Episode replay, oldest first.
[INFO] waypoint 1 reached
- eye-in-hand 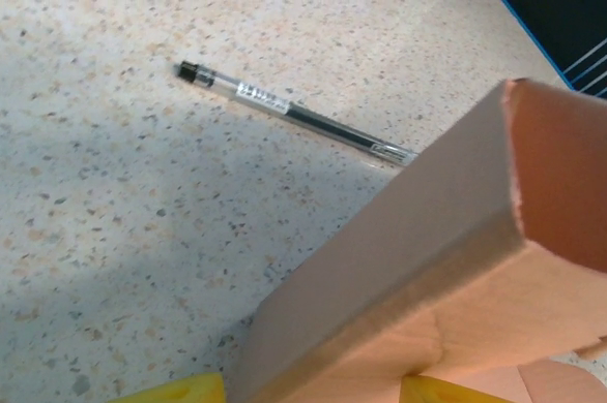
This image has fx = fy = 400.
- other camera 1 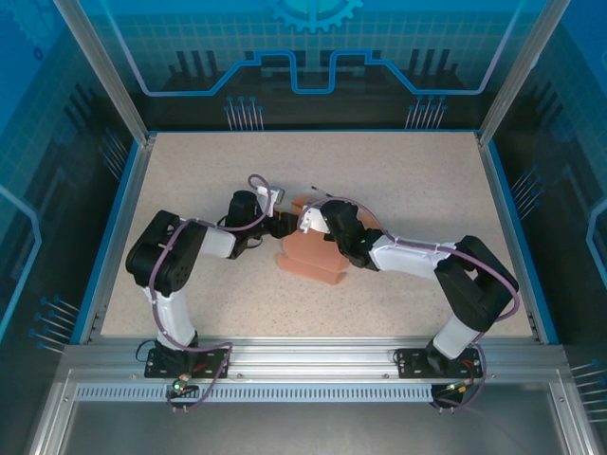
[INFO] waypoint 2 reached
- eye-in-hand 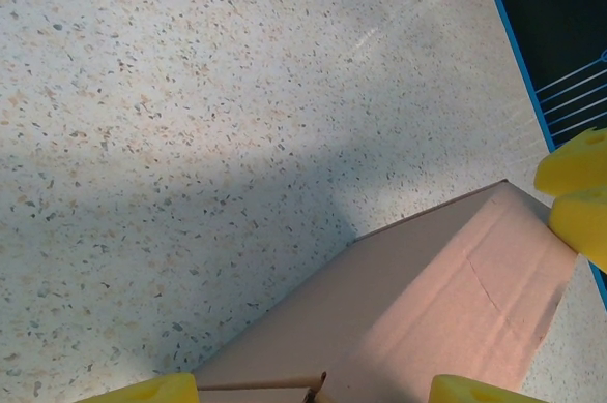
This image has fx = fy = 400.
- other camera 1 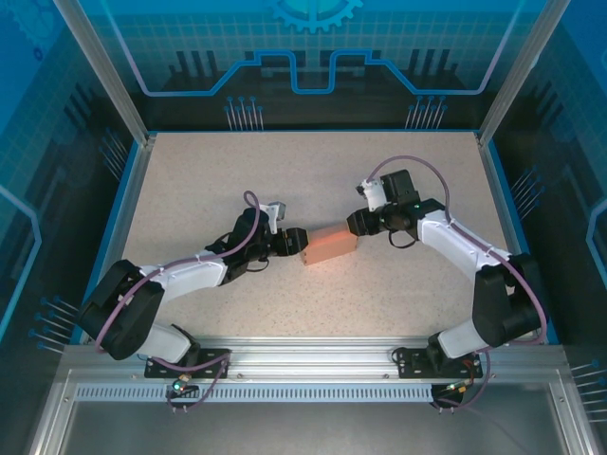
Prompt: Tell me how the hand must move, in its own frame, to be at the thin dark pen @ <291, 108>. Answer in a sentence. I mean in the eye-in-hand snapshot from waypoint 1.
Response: Travel 1.1 centimeters left, 4.3 centimeters up and 14.2 centimeters forward.

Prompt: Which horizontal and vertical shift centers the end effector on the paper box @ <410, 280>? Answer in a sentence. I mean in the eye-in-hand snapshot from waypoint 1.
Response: I'd say 1.5 centimeters right and 4.0 centimeters up.

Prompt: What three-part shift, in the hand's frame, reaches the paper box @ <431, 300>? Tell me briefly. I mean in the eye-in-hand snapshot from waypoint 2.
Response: 3.6 centimeters right, 0.3 centimeters up and 3.5 centimeters forward, gripper frame.

